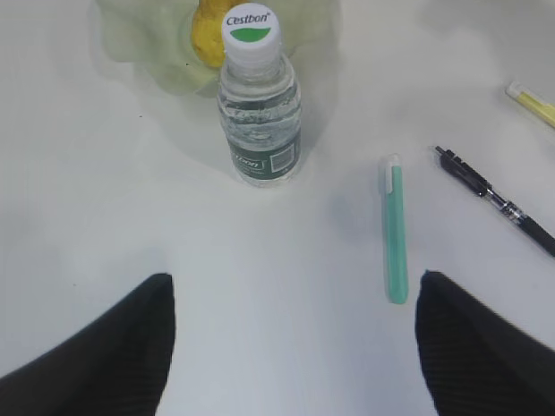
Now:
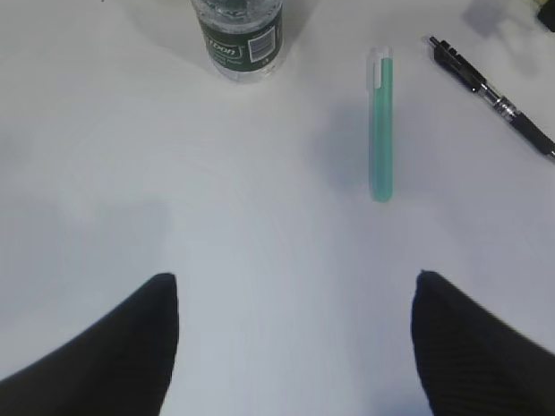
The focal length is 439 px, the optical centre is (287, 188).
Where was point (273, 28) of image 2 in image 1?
[292, 145]
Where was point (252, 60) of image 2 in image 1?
[273, 170]
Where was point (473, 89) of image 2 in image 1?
[479, 194]
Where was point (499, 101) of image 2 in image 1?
[505, 205]
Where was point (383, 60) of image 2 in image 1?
[393, 167]
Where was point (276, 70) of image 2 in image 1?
[294, 176]
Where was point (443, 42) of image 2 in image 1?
[448, 151]
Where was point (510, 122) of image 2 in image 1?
[518, 225]
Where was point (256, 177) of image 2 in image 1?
[275, 277]
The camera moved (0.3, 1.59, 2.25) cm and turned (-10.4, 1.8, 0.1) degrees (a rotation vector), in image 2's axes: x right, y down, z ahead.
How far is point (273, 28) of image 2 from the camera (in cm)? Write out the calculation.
Match in image 1: (292, 145)
Lens distortion: small
With the camera's turn undone = (292, 145) rotated by (10.4, -1.8, -0.1) degrees = (278, 62)
Shift in y = 62 - 28 = 34 px
Pixels from centre = 62 - 188 = -126 px
Depth = (focal length · move down - pixels from centre · move ahead) / shift = (439 · 1.59 - (-126) · 2.25) / 34 = (698.01 - (-283.5)) / 34 = 981.51 / 34 = 28.9 cm
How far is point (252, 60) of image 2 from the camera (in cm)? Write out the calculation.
Match in image 1: (273, 170)
Lens distortion: small
With the camera's turn undone = (273, 170) rotated by (10.4, -1.8, -0.1) degrees = (259, 89)
Shift in y = 89 - 60 = 29 px
Pixels from centre = 89 - 188 = -99 px
Depth = (focal length · move down - pixels from centre · move ahead) / shift = (439 · 1.59 - (-99) · 2.25) / 29 = (698.01 - (-222.75)) / 29 = 920.76 / 29 = 31.8 cm
